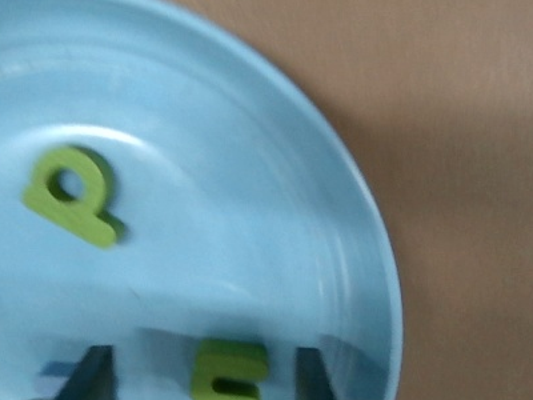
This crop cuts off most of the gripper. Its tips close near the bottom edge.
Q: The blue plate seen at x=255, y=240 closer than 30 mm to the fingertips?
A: Nope.
